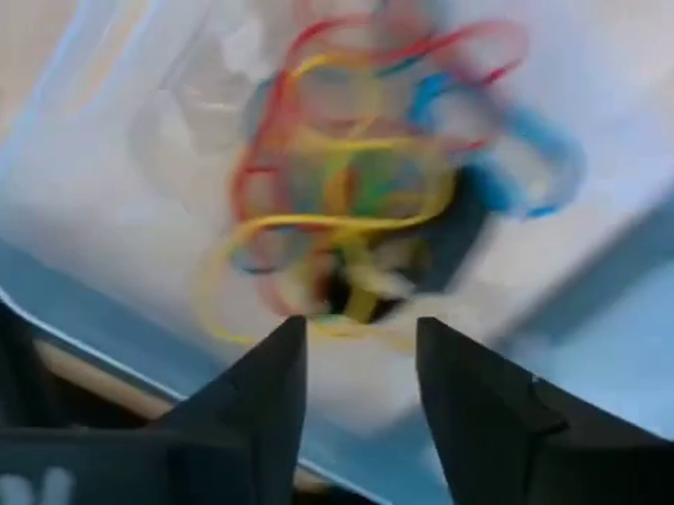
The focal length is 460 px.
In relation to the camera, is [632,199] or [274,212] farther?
[632,199]

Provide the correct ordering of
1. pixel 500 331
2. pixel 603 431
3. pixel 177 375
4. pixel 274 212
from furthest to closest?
pixel 500 331 → pixel 177 375 → pixel 274 212 → pixel 603 431

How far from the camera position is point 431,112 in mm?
173

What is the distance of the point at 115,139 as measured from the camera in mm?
165

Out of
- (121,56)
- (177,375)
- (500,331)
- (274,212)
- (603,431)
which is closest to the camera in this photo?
(603,431)

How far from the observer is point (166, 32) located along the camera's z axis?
0.497 ft

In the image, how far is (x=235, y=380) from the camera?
0.230 feet

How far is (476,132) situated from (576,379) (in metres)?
0.15

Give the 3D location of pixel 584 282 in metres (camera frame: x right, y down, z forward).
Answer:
(0.115, 0.014, 0.220)

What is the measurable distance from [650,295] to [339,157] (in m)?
0.17

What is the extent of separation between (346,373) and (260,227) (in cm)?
9.1

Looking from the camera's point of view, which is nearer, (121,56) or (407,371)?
(121,56)

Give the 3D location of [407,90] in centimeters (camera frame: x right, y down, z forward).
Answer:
(2.6, -5.9, 16.9)

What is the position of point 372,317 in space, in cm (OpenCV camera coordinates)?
(1.4, 2.6, 18.5)

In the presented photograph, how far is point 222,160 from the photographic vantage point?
17.3 centimetres

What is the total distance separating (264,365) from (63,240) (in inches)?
5.76

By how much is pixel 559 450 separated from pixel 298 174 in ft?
0.46

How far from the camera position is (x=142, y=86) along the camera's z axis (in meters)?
0.16

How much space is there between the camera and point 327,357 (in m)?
0.22

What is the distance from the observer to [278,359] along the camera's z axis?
0.259ft

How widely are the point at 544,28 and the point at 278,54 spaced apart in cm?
9.5

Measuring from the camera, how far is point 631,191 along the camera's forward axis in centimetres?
20.1

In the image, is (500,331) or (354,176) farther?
(500,331)
